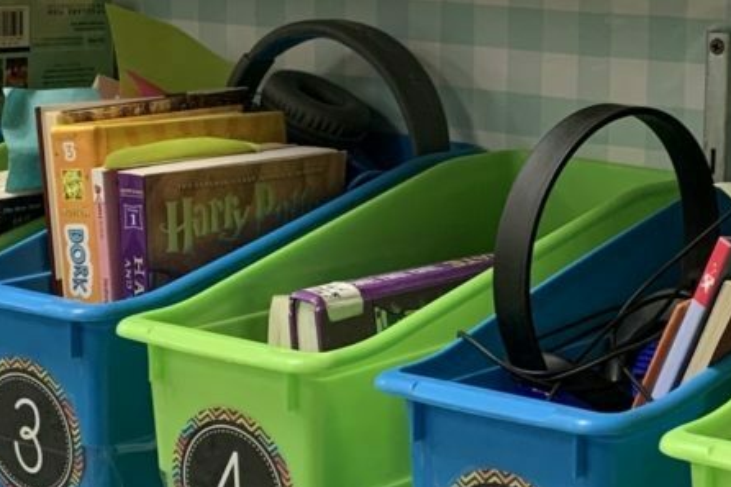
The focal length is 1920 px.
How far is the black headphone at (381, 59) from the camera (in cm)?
148.6
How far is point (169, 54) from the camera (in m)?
1.579
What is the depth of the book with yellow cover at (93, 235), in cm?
129.1
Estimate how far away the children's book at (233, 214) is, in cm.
129.1
